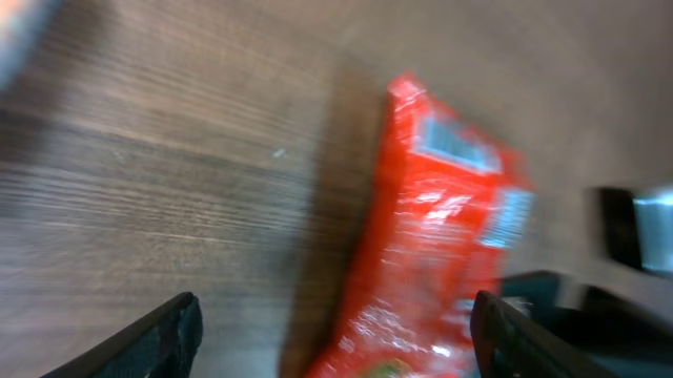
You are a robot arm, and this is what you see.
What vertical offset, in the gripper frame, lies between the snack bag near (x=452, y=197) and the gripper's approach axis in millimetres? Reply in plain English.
Looks like 7 millimeters up.
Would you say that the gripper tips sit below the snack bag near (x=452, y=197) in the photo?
Yes.
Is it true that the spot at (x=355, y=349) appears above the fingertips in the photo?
No.
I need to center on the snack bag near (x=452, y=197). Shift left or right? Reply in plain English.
Confirmed: right.
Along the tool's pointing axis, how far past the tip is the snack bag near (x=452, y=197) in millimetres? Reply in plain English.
54 millimeters ahead.
